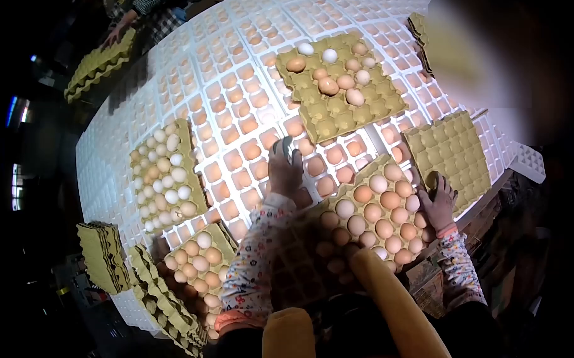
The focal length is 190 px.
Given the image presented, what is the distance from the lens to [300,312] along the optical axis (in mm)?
193

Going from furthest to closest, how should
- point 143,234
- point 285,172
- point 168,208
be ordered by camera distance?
point 143,234, point 168,208, point 285,172

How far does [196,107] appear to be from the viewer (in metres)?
0.558

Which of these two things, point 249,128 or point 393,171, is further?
point 249,128

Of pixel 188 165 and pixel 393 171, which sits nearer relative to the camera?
pixel 393 171

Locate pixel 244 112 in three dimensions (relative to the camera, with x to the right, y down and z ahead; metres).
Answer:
(-0.124, -0.192, 0.526)

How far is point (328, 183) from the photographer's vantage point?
1.602 feet

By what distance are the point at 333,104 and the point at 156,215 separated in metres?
0.596

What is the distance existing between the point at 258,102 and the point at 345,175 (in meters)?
0.316

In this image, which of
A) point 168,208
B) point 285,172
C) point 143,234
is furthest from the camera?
point 143,234

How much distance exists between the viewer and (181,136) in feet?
1.625

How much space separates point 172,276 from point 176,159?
13.05 inches

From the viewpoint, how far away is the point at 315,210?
1.465ft

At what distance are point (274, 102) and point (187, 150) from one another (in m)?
0.281

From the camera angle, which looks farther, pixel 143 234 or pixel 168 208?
pixel 143 234

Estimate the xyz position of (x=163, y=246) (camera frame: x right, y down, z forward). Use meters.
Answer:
(-0.415, 0.221, 0.517)

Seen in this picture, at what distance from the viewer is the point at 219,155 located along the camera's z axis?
19.88 inches

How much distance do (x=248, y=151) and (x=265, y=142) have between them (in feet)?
0.173

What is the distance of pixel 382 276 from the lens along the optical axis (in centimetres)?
23.3

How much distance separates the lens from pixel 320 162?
50.8 centimetres

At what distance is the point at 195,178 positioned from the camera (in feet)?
1.608

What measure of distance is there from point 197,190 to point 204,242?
148 mm

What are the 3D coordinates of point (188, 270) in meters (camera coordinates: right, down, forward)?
(-0.258, 0.234, 0.412)
